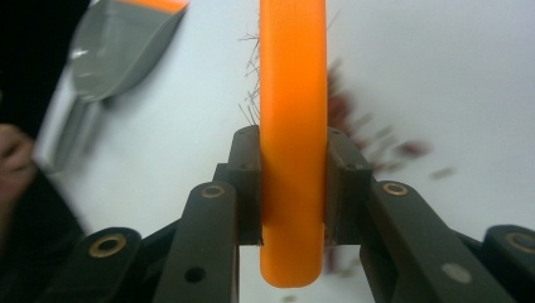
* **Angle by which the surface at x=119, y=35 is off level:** 2 degrees
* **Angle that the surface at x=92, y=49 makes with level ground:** 45 degrees
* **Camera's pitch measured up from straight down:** 34 degrees
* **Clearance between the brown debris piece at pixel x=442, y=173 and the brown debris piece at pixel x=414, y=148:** 1.1 cm
